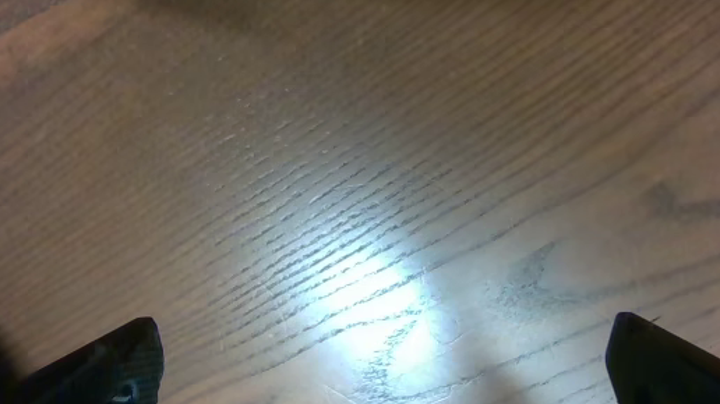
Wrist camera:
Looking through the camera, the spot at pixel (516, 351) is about 22.9 cm away.
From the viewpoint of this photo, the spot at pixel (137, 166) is 19.7 cm away.
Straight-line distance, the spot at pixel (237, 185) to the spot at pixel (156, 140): 3.8 cm.
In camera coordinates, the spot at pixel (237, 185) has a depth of 20.0 cm.
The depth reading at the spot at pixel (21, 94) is 18.7 cm.
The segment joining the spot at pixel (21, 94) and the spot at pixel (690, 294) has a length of 31.7 cm.
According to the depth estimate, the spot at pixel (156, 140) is 19.3 cm from the camera.
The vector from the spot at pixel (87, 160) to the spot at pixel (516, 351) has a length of 22.0 cm.
